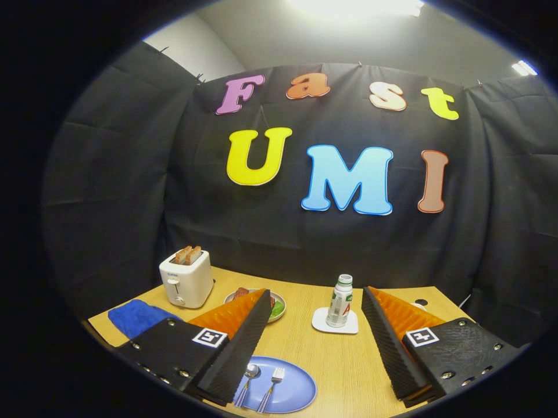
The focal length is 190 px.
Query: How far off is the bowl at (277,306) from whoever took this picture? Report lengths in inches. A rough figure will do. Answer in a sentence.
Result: From the viewpoint of this photo, the bowl at (277,306) is 22in away.
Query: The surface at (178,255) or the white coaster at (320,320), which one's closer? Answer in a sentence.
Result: In the depth comparison of the white coaster at (320,320) and the surface at (178,255), the closer one is the white coaster at (320,320).
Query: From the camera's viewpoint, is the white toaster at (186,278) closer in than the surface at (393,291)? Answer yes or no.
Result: yes
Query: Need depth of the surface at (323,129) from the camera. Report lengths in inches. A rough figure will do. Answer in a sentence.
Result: The distance from the camera to the surface at (323,129) is 27in.
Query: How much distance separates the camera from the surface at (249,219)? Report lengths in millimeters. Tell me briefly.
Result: From the lens, the surface at (249,219) is about 816mm away.
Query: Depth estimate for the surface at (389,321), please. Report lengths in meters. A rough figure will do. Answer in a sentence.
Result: Relative to the camera, the surface at (389,321) sits at a depth of 0.08m.
